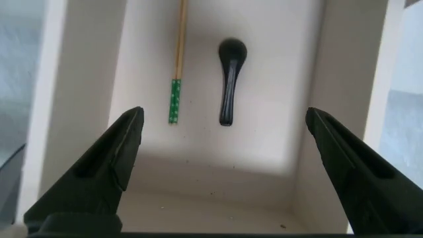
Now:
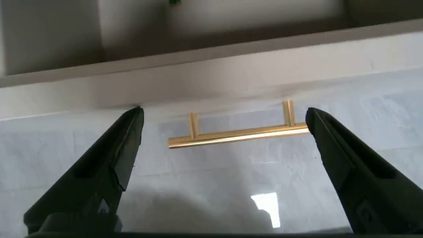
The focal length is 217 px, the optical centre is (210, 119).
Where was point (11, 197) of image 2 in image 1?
out of view
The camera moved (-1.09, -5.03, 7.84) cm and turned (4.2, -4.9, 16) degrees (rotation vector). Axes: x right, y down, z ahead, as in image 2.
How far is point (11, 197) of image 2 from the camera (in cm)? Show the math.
Match in image 1: out of view, so can't triangulate
Depth ≈ 75.2 cm
